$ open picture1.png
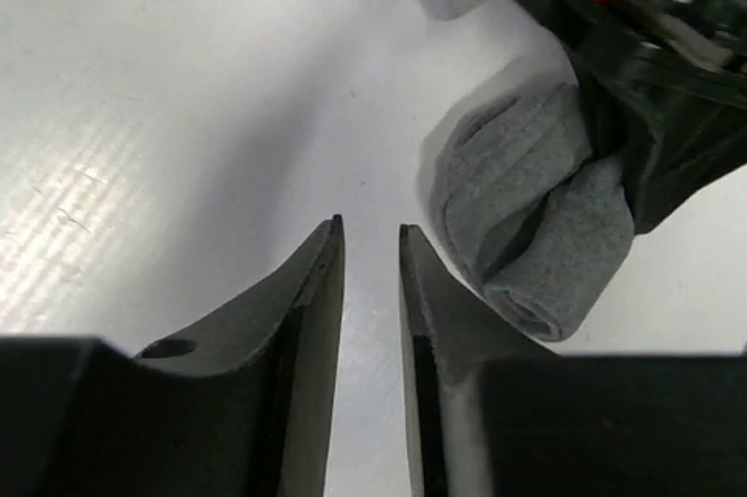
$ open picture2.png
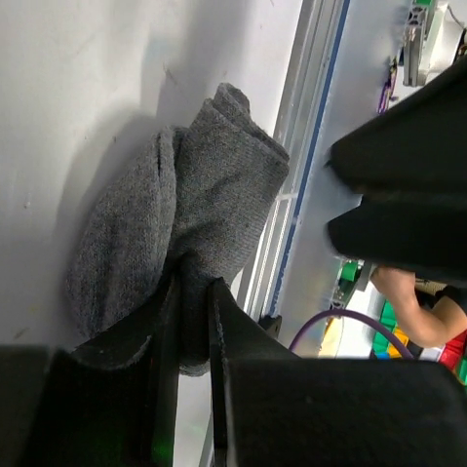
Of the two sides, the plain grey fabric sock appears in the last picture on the left.
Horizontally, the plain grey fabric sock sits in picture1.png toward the right.
